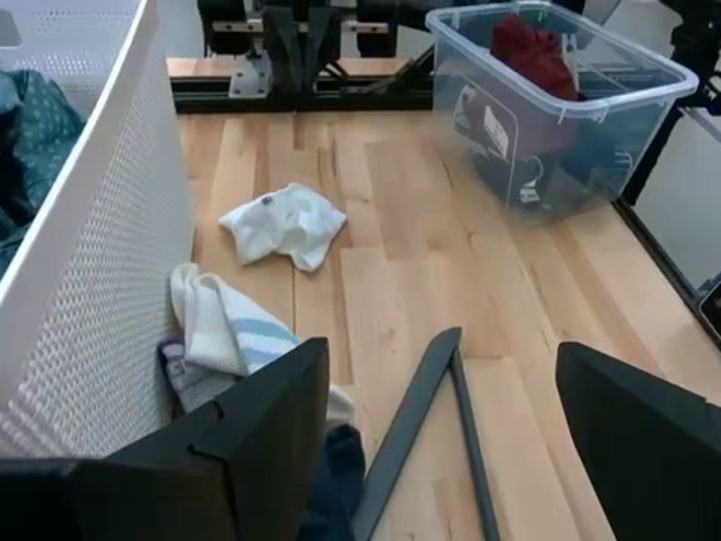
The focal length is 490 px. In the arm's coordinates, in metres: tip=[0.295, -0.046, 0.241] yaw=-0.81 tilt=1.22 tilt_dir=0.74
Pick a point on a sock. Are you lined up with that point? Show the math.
Sock: at (224, 325)
Spot straight below the gripper: below the picture
Error right in the picture ≈ -0.131 m
Error up in the picture ≈ 0.181 m
Picture right, in the arm's axes = (cos(yaw), sin(yaw)) = (cos(-0.81), sin(-0.81)) = (0.689, -0.724)
Picture up, in the arm's axes = (-sin(yaw), cos(yaw)) = (0.724, 0.689)
Move = error right * picture right + error up * picture up = -0.131 * (0.689, -0.724) + 0.181 * (0.724, 0.689) = (0.041, 0.220) m
New position = tip + move = (0.295, -0.046) + (0.041, 0.220) = (0.336, 0.174) m
Distance to move = sqrt(0.041^2 + 0.220^2) = 0.224 m
Lined up (within 0.02 m)? 0.224 >= 0.02, so no
